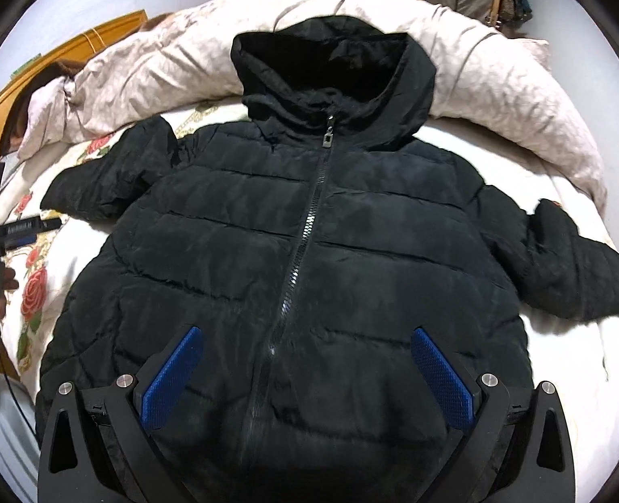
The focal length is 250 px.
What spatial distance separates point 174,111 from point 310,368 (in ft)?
2.008

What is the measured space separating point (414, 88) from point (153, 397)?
0.383m

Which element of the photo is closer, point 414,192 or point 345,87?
point 414,192

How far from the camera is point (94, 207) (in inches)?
9.54

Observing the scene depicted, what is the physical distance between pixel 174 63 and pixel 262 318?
58.3 centimetres

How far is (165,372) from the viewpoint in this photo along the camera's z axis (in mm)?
70

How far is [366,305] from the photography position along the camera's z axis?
0.188 metres

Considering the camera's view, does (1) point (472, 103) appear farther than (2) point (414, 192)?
Yes

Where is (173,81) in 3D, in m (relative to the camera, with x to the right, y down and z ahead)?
(-0.304, -0.386, 0.399)

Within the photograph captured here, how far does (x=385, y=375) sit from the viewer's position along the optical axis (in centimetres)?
15.6

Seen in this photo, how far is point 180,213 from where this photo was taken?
0.784ft

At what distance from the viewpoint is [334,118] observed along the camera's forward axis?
11.33 inches

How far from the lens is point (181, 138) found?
32.4cm

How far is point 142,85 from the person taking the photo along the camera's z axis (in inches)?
15.60

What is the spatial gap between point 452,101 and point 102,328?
61.7 centimetres

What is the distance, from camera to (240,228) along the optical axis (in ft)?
0.758

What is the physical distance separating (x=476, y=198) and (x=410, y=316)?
19.5 cm

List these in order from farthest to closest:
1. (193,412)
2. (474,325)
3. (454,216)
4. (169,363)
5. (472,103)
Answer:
(472,103)
(454,216)
(474,325)
(193,412)
(169,363)

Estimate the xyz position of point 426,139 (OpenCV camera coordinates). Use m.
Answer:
(0.214, -0.205, 0.386)

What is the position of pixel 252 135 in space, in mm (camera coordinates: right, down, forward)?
(-80, -164, 317)

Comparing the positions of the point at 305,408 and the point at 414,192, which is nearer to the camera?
the point at 305,408

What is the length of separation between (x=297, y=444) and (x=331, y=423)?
28mm

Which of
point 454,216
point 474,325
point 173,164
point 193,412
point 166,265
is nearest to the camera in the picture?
point 193,412
